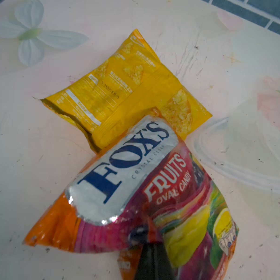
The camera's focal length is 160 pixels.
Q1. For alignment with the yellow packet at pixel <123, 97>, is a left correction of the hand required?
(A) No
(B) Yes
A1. (B)

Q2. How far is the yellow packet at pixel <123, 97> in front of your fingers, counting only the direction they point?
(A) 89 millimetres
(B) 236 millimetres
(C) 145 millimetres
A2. (A)

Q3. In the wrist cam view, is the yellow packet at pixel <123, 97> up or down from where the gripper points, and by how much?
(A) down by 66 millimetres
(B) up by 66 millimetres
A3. (B)

